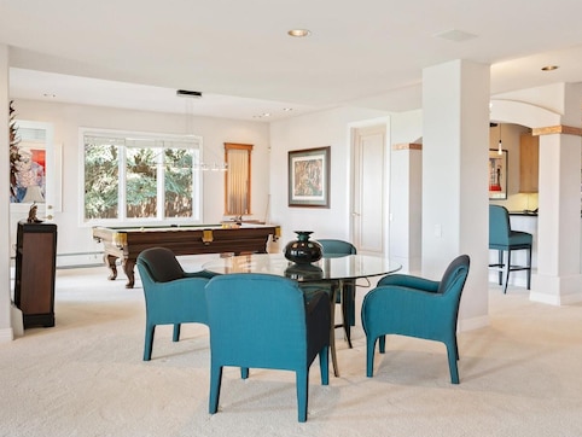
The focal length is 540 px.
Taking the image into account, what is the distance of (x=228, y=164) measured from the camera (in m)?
10.4

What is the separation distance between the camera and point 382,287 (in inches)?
142

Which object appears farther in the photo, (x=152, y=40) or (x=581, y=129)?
(x=581, y=129)

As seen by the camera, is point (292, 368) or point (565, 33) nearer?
point (292, 368)

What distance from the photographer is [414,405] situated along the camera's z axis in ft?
10.3

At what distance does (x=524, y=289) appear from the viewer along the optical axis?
6.80 meters

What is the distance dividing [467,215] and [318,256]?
1.56 metres

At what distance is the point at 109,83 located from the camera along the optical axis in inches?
289

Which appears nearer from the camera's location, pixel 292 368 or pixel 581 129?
pixel 292 368

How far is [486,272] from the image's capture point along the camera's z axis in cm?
490

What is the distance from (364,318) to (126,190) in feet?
22.6

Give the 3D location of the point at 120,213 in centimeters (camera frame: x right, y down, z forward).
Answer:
(-297, -10, 951)

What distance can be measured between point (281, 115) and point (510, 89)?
4616 mm

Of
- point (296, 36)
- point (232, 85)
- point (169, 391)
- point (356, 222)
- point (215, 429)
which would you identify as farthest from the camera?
point (356, 222)

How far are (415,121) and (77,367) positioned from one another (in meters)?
5.61

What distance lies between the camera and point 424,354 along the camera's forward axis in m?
4.13

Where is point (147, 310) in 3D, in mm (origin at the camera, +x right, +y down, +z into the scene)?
(-1042, 673, 4005)

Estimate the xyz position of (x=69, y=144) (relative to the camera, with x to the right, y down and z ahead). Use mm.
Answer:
(-3614, -1216, 8926)

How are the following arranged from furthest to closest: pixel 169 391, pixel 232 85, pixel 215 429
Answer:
pixel 232 85, pixel 169 391, pixel 215 429

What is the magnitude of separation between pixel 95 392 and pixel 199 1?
8.19ft

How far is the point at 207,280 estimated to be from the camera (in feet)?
12.9

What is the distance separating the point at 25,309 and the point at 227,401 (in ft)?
8.65

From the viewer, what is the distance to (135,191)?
31.7 feet
